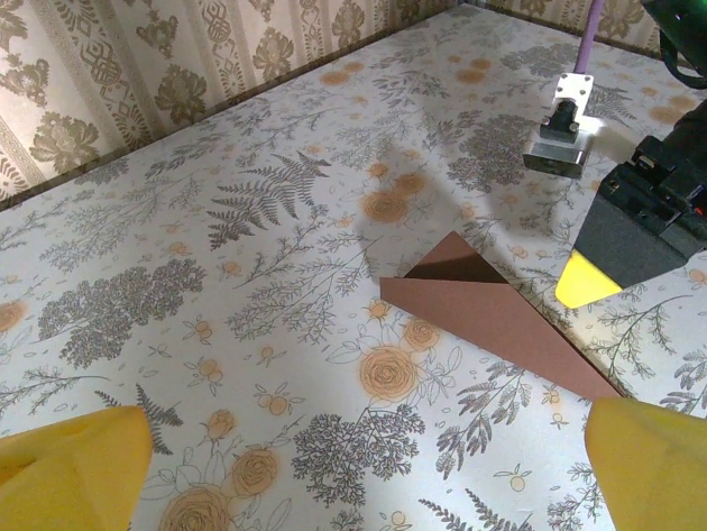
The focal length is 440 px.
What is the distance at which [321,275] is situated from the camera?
36.7cm

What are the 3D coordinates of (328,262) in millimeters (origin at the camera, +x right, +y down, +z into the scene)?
(-22, -3, 376)

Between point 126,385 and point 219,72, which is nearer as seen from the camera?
point 126,385

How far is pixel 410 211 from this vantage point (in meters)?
0.413

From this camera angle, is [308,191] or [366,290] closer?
[366,290]

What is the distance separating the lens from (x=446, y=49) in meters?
0.636

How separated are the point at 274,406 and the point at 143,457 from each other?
8.15 inches

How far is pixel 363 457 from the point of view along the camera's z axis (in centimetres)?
27.0

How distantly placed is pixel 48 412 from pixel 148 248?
154 mm

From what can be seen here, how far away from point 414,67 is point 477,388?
47.2 centimetres

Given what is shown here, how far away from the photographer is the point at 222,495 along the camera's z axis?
25.9cm

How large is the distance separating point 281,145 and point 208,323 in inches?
9.45

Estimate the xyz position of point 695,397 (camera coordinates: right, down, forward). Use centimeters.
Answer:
(22.6, 8.7, 28.3)

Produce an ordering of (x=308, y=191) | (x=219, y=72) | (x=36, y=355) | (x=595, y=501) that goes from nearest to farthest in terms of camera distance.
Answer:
1. (x=595, y=501)
2. (x=36, y=355)
3. (x=308, y=191)
4. (x=219, y=72)

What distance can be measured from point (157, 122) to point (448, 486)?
506 millimetres

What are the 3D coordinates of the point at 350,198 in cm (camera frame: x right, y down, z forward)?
(-0.3, -6.6, 42.9)

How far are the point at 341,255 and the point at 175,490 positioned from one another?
21.0 cm

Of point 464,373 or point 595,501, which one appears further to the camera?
point 464,373

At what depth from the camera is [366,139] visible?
19.46 inches

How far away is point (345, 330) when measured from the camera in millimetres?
330

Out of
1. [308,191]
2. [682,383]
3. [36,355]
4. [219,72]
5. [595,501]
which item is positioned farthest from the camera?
[219,72]

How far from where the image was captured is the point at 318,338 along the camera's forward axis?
327mm

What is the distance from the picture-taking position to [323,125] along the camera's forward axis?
1.698 ft
